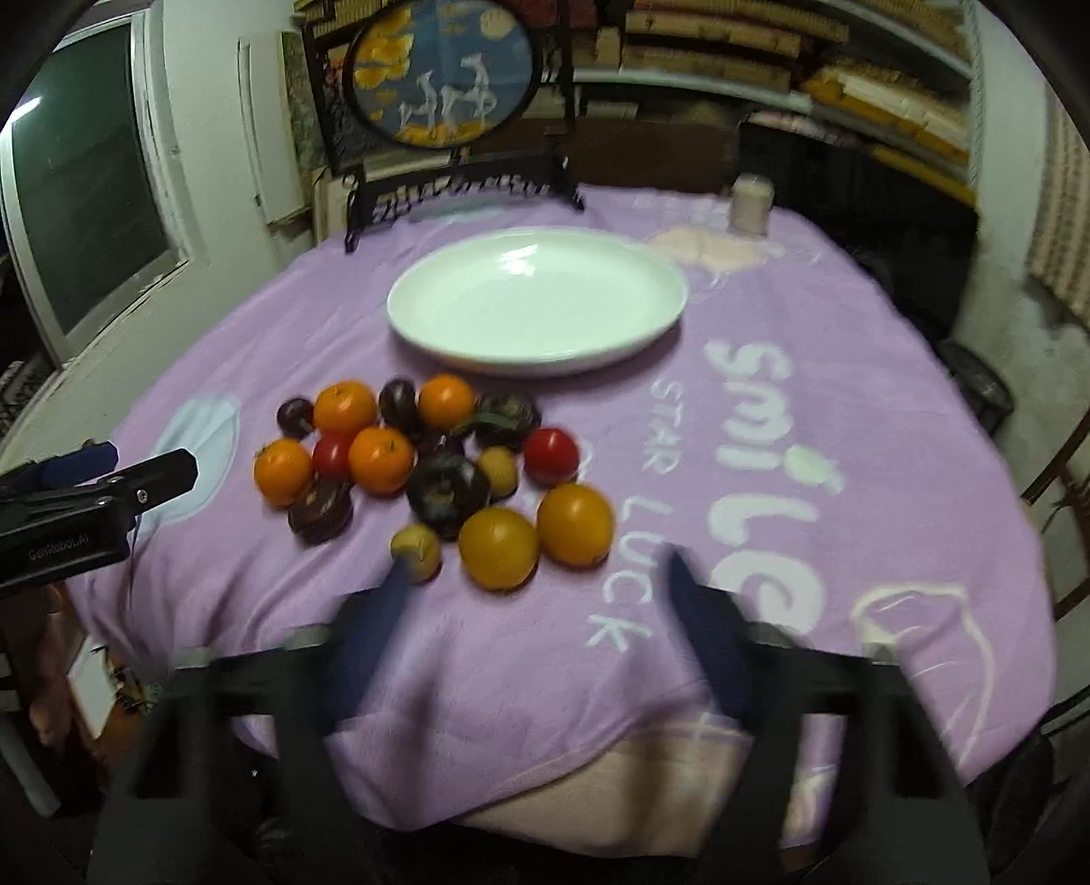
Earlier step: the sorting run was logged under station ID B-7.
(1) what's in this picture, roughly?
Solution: A table with a purple printed cloth holds a pile of red, orange, yellow and dark round produce in front of an empty white plate, with gripper jaws in the foreground and shelves of boxes behind.
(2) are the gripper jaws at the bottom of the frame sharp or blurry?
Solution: Blurry
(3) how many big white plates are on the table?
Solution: Just one
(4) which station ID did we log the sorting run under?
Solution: The sorting run was logged under station ID B-7.
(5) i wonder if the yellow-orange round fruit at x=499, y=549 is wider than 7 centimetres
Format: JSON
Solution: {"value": false}
